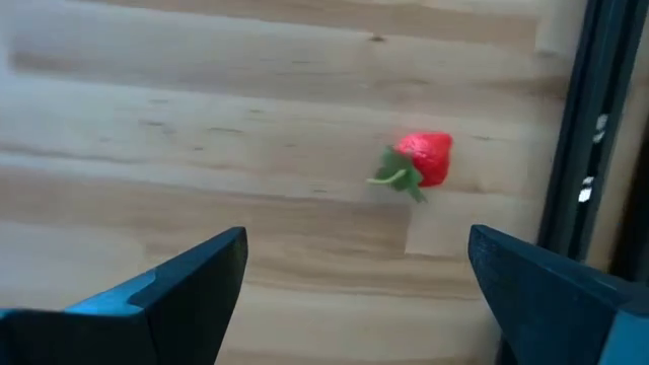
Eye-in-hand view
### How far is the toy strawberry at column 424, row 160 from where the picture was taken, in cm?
The toy strawberry at column 424, row 160 sits about 18.3 cm away.

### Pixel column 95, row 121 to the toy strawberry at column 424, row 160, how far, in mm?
My estimate is 193 mm.

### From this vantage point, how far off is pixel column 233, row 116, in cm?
Depth: 19.7 cm.

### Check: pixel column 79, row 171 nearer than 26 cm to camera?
Yes.

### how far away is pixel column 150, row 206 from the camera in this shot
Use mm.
205 mm from the camera.

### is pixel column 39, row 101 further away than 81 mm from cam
Yes.

